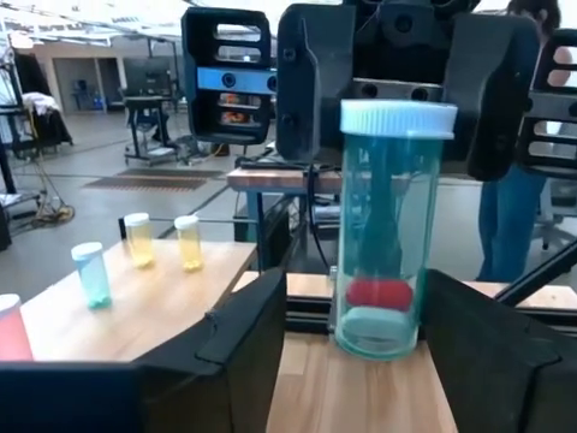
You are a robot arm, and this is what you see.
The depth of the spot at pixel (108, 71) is 567.6 cm.
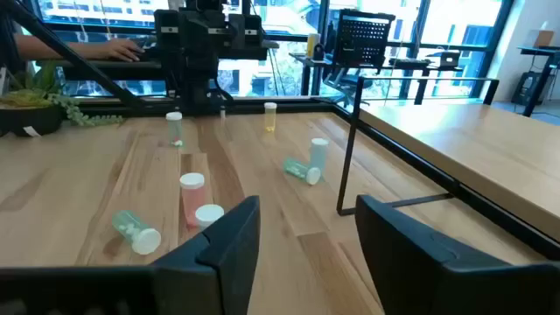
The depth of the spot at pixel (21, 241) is 29.5 cm.
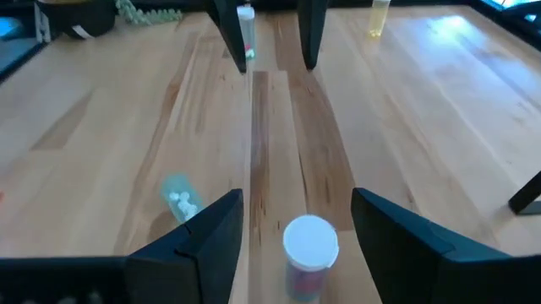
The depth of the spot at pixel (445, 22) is 46.2 cm.
